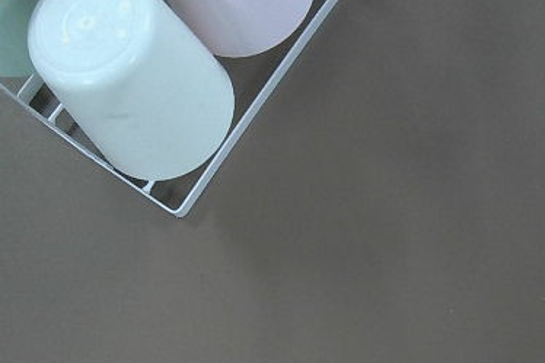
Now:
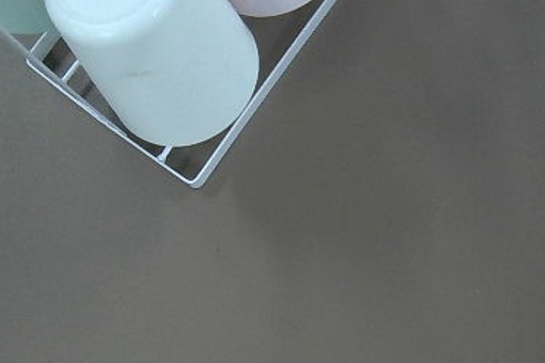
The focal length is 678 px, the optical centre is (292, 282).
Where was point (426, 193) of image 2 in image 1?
[400, 218]
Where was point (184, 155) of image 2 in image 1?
[167, 187]
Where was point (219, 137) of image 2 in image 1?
[200, 170]
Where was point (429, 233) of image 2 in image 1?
[403, 257]
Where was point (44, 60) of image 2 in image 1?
[31, 101]
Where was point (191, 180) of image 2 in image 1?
[175, 209]
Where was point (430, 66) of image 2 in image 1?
[401, 97]
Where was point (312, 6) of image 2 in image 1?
[286, 45]
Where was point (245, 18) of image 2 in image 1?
[221, 59]
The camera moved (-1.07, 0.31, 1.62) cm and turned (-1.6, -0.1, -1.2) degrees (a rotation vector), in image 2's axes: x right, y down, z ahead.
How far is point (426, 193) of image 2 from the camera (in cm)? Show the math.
Same point in image 1: (400, 218)
Lens distortion: small
Corrected for the turn = (400, 218) rotated by (1.6, 0.1, 1.2) degrees = (403, 201)
Disparity in x = 403 - 426 = -23 px
Pixels from centre = 403 - 292 = 111 px
Depth = (focal length * move right - pixels from centre * move ahead) / disparity = (678 * (-1.07) - 111 * 1.62) / (-23) = (-725.46 - 179.82) / (-23) = -905.28 / (-23) = 39.4 cm
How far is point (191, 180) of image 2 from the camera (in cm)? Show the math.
Same point in image 1: (175, 209)
Lens distortion: small
Corrected for the turn = (175, 209) rotated by (1.6, 0.1, 1.2) degrees = (178, 187)
Disparity in x = 178 - 191 = -13 px
Pixels from centre = 178 - 292 = -114 px
Depth = (focal length * move right - pixels from centre * move ahead) / disparity = (678 * (-1.07) - (-114) * 1.62) / (-13) = (-725.46 - (-184.68)) / (-13) = -540.78 / (-13) = 41.6 cm
